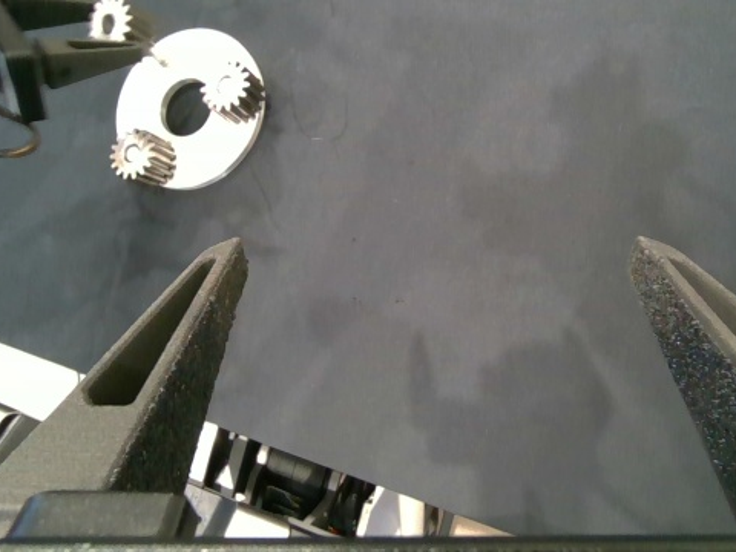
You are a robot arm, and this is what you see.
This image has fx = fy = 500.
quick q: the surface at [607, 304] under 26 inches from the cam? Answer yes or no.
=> Yes.
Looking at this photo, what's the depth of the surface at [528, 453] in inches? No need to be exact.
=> 13
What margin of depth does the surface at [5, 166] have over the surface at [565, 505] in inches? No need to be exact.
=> 6
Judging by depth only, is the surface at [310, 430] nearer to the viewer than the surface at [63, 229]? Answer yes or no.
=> Yes.
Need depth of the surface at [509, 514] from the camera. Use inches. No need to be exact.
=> 13
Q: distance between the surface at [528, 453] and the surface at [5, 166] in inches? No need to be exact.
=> 21
